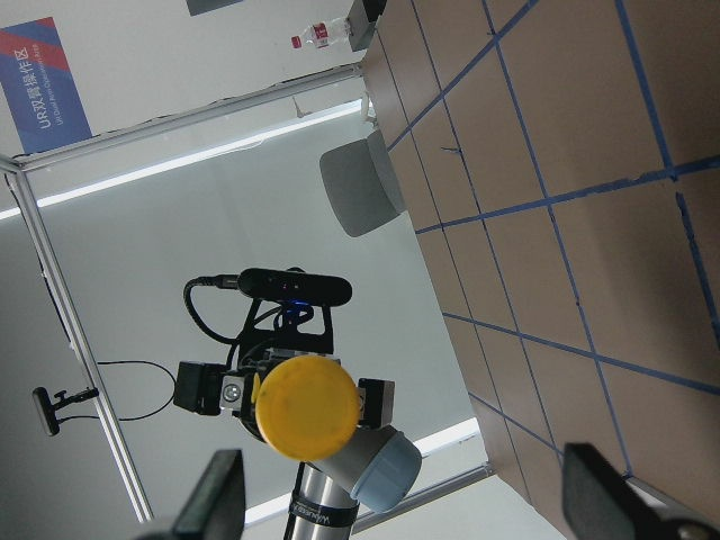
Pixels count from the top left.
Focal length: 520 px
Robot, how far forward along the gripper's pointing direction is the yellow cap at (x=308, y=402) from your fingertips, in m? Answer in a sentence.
In the gripper's forward direction, the gap from the tips to the yellow cap at (x=308, y=402) measures 0.038 metres.
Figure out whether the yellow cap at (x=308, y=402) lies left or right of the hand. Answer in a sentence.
To line up with the yellow cap at (x=308, y=402), the gripper must shift left.
